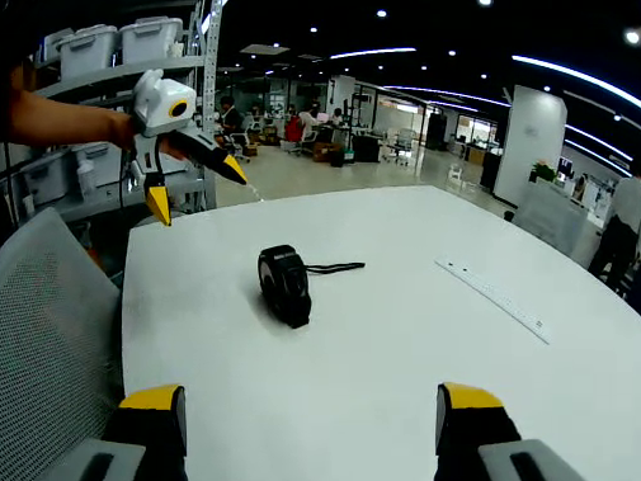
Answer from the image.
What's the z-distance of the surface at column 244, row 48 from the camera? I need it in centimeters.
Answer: 466.3 cm.
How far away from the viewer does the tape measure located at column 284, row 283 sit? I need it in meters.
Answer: 0.324 m.
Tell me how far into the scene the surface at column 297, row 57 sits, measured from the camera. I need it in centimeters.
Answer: 542.7 cm.
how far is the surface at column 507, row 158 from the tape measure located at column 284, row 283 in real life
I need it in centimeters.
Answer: 570.8 cm.
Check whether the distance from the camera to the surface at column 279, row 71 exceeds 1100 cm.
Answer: No.
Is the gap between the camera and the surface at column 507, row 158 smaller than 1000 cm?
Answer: Yes.
